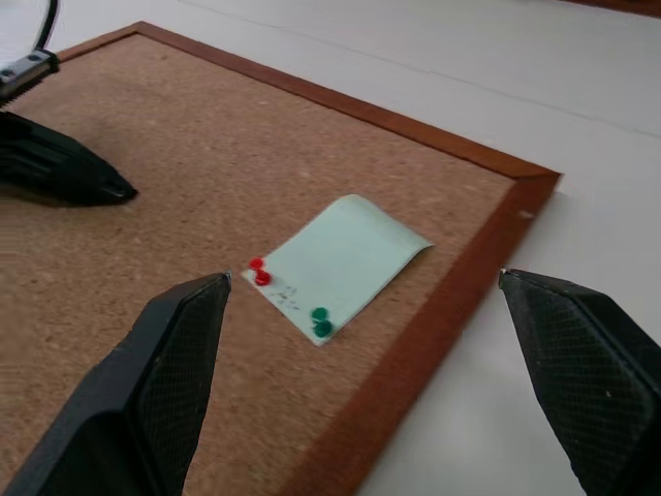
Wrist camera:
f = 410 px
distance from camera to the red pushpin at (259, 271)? around 176 millimetres
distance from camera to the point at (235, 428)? around 137 millimetres
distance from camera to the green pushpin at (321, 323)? around 159 millimetres
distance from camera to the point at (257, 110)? around 272 millimetres
